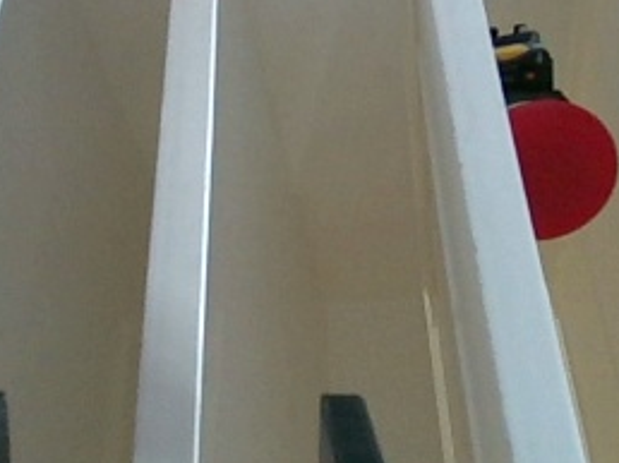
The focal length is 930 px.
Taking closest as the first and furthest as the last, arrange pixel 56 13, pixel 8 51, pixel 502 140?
pixel 502 140, pixel 8 51, pixel 56 13

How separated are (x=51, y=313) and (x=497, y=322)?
0.165 metres

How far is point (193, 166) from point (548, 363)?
0.085 meters

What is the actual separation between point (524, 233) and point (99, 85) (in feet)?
0.713

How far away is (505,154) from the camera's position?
0.671 ft

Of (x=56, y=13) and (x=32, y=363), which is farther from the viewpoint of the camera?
(x=56, y=13)

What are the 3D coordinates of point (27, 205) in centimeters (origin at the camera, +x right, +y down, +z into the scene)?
(-8.7, -0.8, 28.1)

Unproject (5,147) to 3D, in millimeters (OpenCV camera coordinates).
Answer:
(-89, -24, 264)

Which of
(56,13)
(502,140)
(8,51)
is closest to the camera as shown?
(502,140)

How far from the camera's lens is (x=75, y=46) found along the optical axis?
13.05 inches

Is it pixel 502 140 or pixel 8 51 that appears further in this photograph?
pixel 8 51

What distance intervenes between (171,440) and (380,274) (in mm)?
341

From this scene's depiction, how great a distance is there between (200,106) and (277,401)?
110mm

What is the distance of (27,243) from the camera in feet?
0.918

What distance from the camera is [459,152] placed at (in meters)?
0.207

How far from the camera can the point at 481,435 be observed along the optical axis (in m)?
0.190

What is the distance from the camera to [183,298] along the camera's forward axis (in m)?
0.190

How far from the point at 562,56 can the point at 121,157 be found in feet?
0.603

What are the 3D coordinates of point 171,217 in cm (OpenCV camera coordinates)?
(-3.0, -0.3, 20.1)

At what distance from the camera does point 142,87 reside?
0.382m

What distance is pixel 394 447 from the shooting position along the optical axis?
48.7 cm

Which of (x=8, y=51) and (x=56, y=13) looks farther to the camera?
(x=56, y=13)

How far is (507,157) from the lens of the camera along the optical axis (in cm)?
20.5
